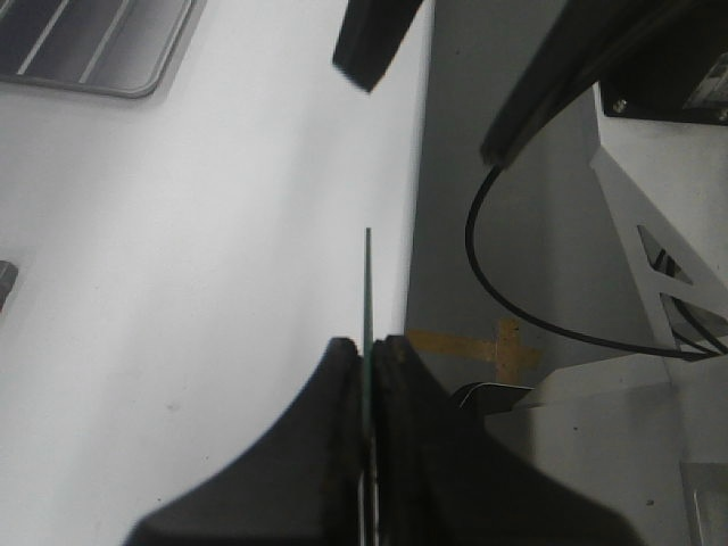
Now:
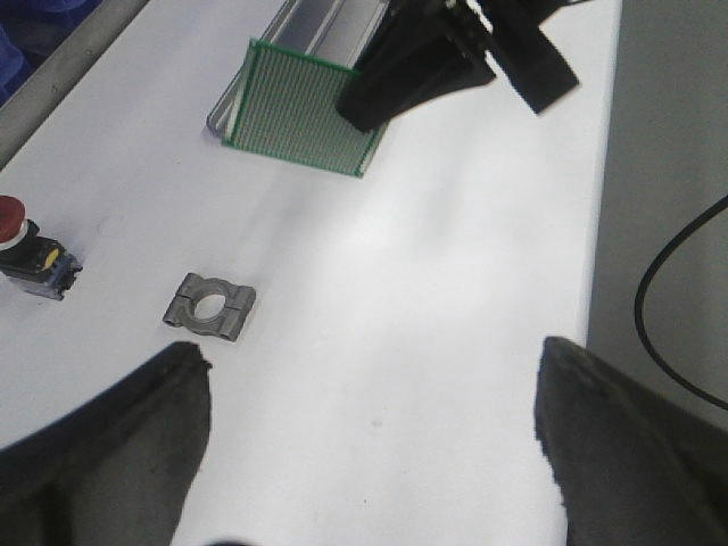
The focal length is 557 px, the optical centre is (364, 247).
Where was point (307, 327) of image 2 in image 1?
[86, 302]
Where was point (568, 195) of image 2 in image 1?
[387, 127]
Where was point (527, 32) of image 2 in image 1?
moved
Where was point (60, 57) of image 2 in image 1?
out of view
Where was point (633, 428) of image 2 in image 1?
on the gripper
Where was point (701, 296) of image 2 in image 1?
[547, 224]
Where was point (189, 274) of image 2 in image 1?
out of view
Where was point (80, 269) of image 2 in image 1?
out of view
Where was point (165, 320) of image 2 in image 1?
out of view
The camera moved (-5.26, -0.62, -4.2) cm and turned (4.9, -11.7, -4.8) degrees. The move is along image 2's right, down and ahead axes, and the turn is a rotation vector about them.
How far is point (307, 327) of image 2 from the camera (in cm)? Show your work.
In image 1: (86, 302)
Lens distortion: small
Corrected for the turn = (86, 302) rotated by (-4.9, 11.7, 4.8) degrees = (209, 327)
Disparity in x = 209 - 307 = -98 px
Pixels from centre = 209 - 364 = -155 px
Depth = (focal length * move right - pixels from centre * move ahead) / disparity = (557 * (-5.26) - (-155) * (-4.2)) / (-98) = (-2929.82 - 651) / (-98) = -3580.82 / (-98) = 36.5 cm
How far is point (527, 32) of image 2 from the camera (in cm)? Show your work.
In image 1: it moved, so can't triangulate
Depth: about 20.6 cm
